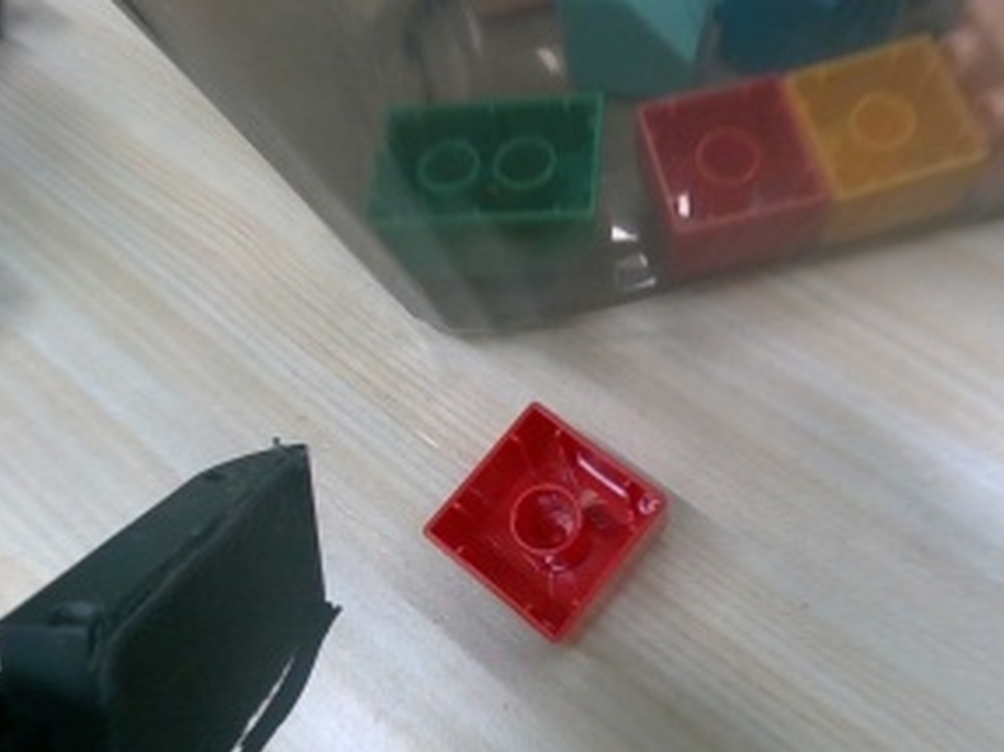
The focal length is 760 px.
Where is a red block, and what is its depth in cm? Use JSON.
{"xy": [550, 515], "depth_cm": 13.9}
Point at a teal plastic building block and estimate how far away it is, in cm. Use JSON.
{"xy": [631, 40], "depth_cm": 9.9}
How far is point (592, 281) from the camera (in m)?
0.157
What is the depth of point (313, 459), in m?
0.167
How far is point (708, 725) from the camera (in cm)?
14.2
